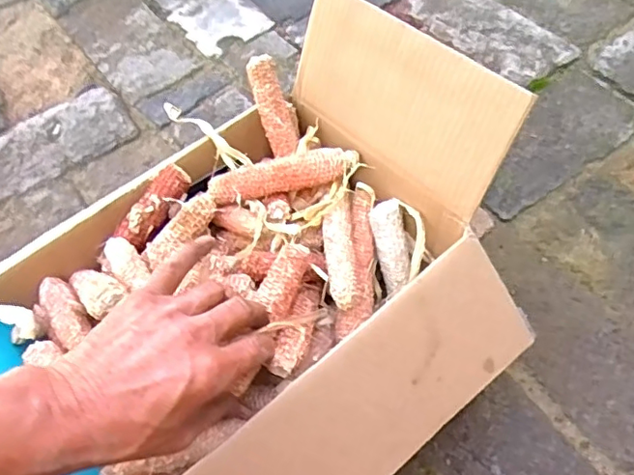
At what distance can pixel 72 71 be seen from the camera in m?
0.865

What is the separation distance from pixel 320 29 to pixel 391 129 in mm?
111

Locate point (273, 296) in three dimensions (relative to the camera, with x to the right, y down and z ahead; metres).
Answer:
(-0.034, 0.046, 0.454)

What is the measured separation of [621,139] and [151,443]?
63.3 centimetres

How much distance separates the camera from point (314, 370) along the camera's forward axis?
406 millimetres

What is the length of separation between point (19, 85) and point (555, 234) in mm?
760

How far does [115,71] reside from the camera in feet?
2.757

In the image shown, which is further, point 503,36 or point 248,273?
point 503,36

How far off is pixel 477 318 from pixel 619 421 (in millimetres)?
183

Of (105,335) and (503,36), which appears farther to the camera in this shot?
(503,36)

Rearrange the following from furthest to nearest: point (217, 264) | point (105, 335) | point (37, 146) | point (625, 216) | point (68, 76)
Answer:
1. point (68, 76)
2. point (37, 146)
3. point (625, 216)
4. point (217, 264)
5. point (105, 335)

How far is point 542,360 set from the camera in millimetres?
557

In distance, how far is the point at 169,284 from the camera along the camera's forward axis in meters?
0.384

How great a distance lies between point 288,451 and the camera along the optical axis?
0.400 m

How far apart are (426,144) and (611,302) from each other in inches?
10.79

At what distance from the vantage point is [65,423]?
0.319 metres

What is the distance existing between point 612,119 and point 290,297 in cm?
50.3

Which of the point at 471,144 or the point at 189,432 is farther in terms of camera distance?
the point at 471,144

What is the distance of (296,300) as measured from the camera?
0.486 metres

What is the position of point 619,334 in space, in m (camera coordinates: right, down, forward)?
(0.293, 0.094, 0.561)

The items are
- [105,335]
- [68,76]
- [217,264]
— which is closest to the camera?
[105,335]

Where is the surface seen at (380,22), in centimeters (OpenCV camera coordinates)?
(5.1, -17.3, 46.7)

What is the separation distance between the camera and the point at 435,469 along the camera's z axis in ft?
1.682
